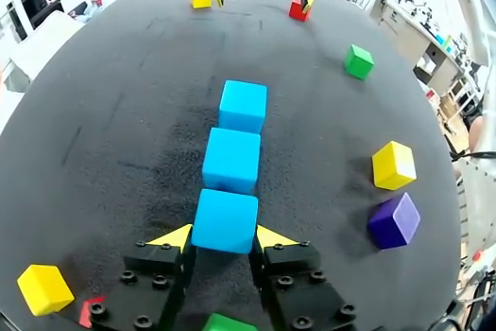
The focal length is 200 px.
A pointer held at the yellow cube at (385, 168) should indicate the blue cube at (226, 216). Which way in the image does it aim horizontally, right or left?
left

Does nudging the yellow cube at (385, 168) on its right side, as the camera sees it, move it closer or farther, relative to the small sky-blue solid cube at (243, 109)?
closer

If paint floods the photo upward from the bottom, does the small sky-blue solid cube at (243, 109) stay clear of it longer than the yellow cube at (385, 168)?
yes

